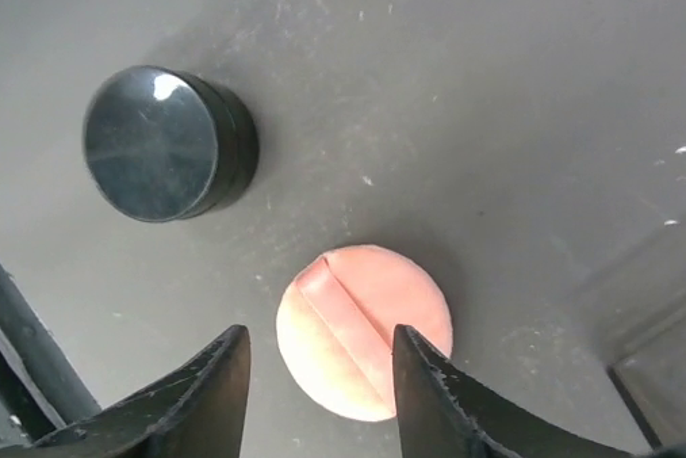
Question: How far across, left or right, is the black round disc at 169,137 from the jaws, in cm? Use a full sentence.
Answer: For the fingers to line up with the black round disc at 169,137, the hand should shift 4.3 centimeters to the left.

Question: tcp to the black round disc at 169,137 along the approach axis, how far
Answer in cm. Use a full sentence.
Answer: Depth-wise, along the approach, the black round disc at 169,137 lies in front of the fingers by 4.5 centimeters.

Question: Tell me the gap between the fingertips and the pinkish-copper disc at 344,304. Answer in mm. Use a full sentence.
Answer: From the end effector fingertips to the pinkish-copper disc at 344,304 it is 24 millimeters.

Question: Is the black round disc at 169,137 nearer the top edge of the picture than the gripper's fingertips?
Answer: Yes.

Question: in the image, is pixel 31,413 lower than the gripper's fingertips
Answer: Yes.

